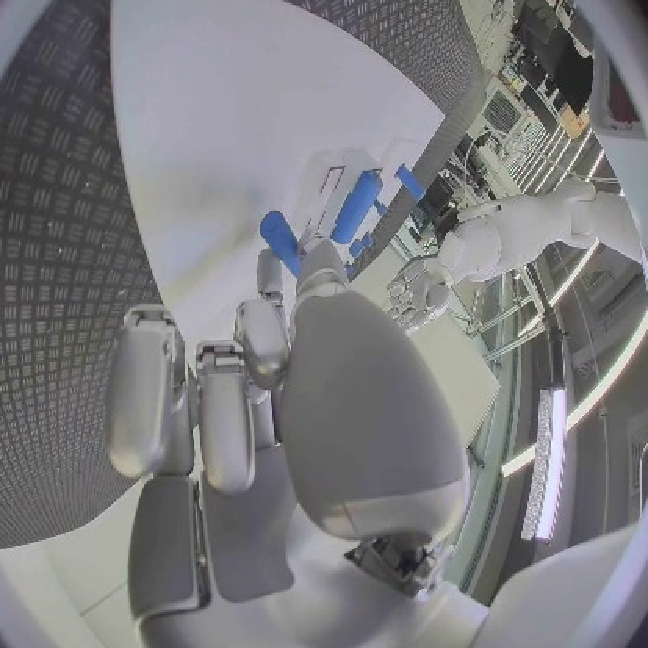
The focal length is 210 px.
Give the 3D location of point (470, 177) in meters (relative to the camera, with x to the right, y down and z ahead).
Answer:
(0.554, -0.429, 0.607)

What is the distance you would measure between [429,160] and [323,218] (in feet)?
1.173

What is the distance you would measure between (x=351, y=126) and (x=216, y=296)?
14.7cm

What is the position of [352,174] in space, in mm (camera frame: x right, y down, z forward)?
(24, -92, 147)

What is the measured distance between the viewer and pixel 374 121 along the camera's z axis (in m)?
0.138

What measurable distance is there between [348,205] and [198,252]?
12.4cm

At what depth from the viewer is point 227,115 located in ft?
0.209

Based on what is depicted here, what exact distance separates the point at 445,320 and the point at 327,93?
1.307 m

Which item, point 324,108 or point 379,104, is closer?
point 324,108

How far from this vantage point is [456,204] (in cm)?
139.0

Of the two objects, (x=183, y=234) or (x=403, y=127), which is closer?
(x=183, y=234)

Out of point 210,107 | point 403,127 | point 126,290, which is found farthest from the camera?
point 403,127

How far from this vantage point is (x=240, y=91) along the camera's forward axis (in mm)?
60

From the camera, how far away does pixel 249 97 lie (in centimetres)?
6.5

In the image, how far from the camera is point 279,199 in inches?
5.07

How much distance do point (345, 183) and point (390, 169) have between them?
0.126m

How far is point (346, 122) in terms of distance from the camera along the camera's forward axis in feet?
0.390

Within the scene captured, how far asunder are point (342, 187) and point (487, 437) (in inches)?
110.68

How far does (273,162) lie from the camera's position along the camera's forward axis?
0.102 m

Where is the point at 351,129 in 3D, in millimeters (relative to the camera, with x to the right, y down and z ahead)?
(22, -112, 127)

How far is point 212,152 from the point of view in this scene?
0.233 ft

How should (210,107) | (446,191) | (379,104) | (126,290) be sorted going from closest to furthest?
(210,107) → (126,290) → (379,104) → (446,191)
